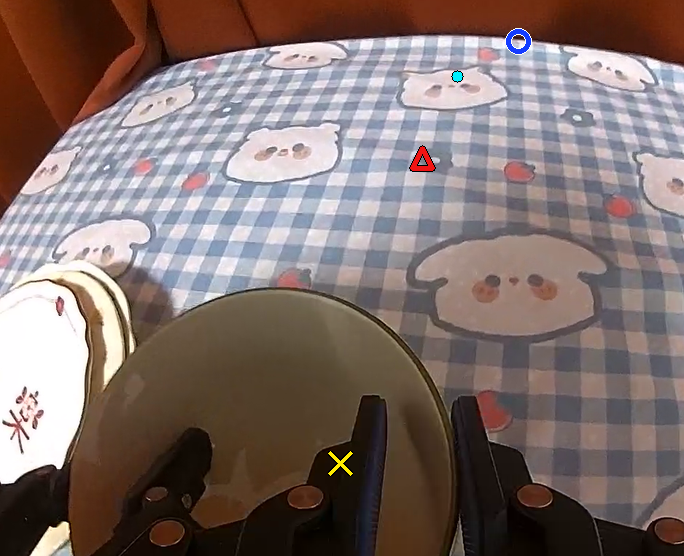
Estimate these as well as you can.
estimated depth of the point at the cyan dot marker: 40 centimetres
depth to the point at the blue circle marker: 42 centimetres
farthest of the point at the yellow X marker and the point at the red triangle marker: the point at the red triangle marker
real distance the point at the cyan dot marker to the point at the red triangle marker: 14 centimetres
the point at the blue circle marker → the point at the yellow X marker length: 48 centimetres
